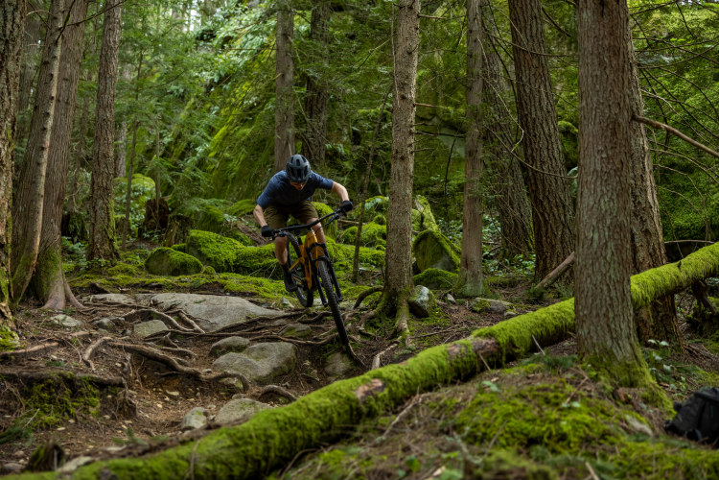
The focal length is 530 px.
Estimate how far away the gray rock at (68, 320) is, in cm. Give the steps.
Endpoints: (51, 316), (81, 326)
True span ≈ 37.4 cm
Span in the image = √((81 − 51)² + (326 − 316)²) = 32 px
Distance from the camera = focal length × true span ÷ span in the image = 530 × 37.4 ÷ 32 = 619.4 cm
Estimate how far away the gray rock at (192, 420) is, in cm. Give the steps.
Endpoints: (181, 421), (207, 421)
True span ≈ 22.7 cm
Span in the image = 207 − 181 = 26 px
Distance from the camera = focal length × true span ÷ span in the image = 530 × 22.7 ÷ 26 = 462.7 cm
